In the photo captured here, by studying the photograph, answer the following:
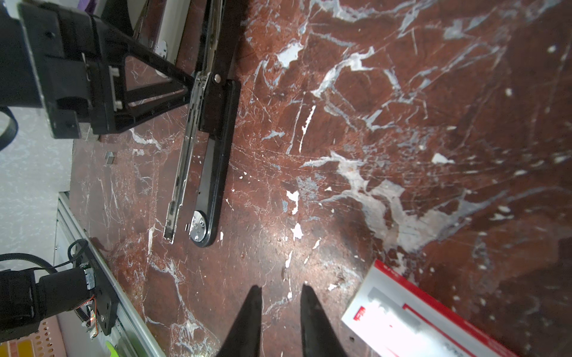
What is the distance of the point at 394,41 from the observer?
0.376ft

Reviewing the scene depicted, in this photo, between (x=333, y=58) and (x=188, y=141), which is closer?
(x=333, y=58)

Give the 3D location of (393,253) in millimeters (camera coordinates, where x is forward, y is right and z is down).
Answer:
(116, 66, 40)

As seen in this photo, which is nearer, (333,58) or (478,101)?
(478,101)

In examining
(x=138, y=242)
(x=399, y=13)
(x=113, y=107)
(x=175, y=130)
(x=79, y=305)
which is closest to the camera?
(x=399, y=13)

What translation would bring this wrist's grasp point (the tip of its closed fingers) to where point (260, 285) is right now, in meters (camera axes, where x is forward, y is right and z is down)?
(0.074, -0.014, 0.032)

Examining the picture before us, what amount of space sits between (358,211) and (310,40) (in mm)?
116

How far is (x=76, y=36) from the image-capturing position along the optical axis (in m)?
0.12

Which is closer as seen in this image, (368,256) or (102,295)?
(368,256)

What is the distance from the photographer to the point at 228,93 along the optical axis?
0.18 meters

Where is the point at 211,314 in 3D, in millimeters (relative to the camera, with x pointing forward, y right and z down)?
(202, -67, 127)

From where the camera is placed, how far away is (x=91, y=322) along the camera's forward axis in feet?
1.22

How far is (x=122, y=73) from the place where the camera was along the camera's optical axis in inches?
5.56

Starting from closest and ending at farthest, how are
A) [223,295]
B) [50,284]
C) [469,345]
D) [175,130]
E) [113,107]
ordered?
1. [469,345]
2. [113,107]
3. [223,295]
4. [175,130]
5. [50,284]

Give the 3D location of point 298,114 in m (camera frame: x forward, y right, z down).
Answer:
(0.149, 0.015, -0.045)

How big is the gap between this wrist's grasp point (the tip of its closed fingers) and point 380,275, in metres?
0.06

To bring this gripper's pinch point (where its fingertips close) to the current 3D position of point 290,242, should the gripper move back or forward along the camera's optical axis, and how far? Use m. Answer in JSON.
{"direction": "forward", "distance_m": 0.058}

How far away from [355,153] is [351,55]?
5.9cm

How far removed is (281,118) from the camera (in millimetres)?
156

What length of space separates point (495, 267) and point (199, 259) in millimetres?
223

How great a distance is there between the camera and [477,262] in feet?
0.32

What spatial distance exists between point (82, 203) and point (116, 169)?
0.19 meters

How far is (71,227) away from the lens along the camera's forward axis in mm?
479

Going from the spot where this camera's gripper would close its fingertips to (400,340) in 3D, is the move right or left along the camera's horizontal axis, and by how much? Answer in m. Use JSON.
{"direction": "right", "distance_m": 0.064}

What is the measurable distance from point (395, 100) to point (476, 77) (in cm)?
3.4

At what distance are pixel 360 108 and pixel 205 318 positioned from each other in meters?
0.23

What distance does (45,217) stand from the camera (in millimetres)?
537
